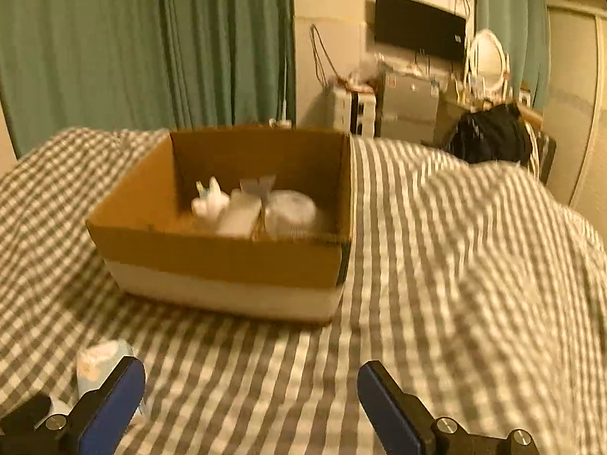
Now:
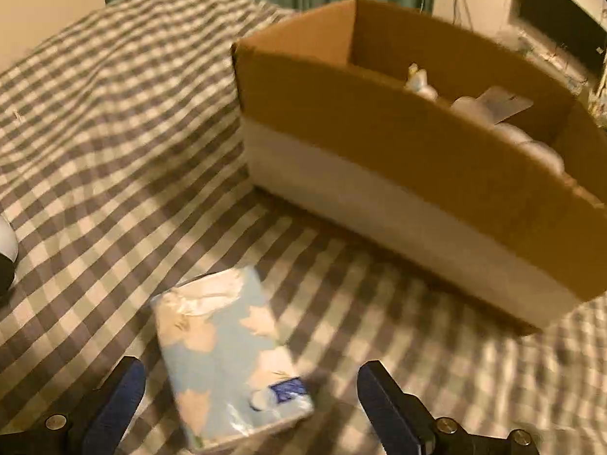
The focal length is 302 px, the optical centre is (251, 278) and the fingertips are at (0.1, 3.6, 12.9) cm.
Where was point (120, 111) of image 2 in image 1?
[39, 256]
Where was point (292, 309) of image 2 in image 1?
[149, 354]
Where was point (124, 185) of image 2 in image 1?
[51, 306]
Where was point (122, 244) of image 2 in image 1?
[57, 340]
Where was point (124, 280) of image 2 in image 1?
[62, 359]
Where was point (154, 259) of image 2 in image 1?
[76, 346]
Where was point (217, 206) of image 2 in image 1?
[106, 307]
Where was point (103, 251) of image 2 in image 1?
[48, 346]
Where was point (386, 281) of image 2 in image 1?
[202, 326]
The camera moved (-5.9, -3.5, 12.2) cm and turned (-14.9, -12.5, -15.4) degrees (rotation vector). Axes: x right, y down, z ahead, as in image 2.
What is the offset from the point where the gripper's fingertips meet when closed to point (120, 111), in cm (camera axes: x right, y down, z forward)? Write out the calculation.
In image 1: (39, 256)
Lens distortion: too large to triangulate
Depth by eye ≈ 18.8 cm
Right of the camera ≈ -10.0 cm
Down from the camera ≈ -12.8 cm
Offset = (right, down, depth) - fingertips = (-10.0, -12.8, 18.8) - (0.1, 3.6, 12.9) = (-10.1, -16.4, 5.9) cm
Between the fingers? no
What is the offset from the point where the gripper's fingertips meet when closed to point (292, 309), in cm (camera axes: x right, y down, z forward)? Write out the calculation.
In image 1: (149, 354)
Lens distortion: too large to triangulate
Depth by eye ≈ 14.9 cm
Right of the camera = (x - centre x) * depth / focal length = (292 - 251) * 14.9 / 302 = 2.0 cm
Down from the camera = (y - centre y) * depth / focal length = (309 - 278) * 14.9 / 302 = 1.5 cm
Offset = (right, down, depth) - fingertips = (2.0, 1.5, 14.9) - (0.1, 3.6, 12.9) = (1.9, -2.1, 2.0) cm
Between the fingers? no
